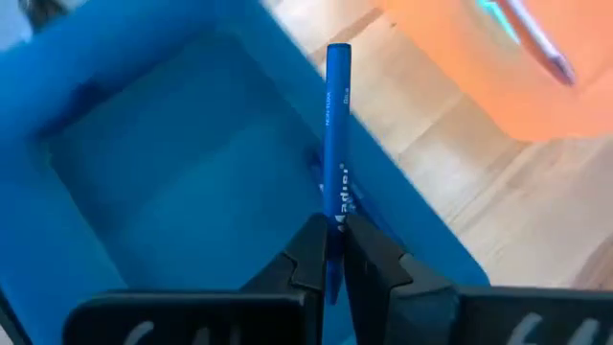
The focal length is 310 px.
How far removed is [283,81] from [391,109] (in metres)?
0.080

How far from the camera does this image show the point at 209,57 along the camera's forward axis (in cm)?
23.3

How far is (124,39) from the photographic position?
20.1 cm

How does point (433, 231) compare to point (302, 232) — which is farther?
point (433, 231)

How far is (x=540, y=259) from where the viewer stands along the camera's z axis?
0.678 feet

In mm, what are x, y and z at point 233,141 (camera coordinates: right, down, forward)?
(-54, -24, 223)

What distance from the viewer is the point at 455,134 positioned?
0.221 metres

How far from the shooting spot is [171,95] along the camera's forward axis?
0.229m

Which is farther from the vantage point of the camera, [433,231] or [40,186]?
[40,186]

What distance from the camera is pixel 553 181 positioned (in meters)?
0.215

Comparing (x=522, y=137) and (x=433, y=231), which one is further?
(x=522, y=137)

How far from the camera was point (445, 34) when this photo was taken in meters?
0.231

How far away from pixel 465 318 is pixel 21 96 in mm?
252

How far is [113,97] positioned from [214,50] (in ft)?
0.271

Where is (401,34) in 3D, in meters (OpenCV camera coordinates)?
(0.071, -0.107, 0.234)

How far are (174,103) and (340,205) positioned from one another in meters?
0.183

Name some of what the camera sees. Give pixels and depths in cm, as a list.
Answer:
- blue pen (334, 144): 9.0 cm

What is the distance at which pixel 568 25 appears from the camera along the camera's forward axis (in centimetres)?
23.2
